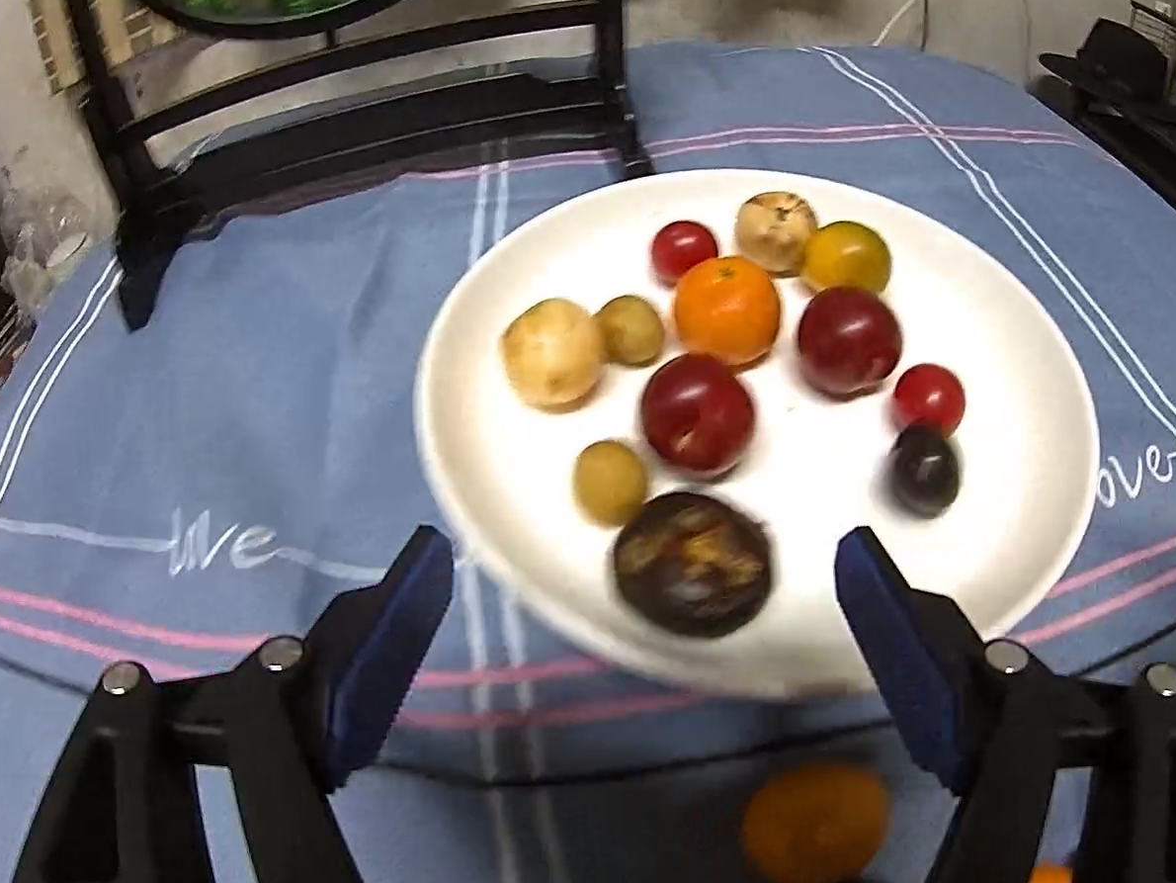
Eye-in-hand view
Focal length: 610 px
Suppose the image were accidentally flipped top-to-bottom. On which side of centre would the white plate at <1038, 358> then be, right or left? Right
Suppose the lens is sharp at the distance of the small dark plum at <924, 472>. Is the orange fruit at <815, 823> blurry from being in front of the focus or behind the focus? In front of the focus
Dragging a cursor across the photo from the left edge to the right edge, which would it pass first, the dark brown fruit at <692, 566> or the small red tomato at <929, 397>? The dark brown fruit
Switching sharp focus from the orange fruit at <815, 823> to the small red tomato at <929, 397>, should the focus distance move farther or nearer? Farther
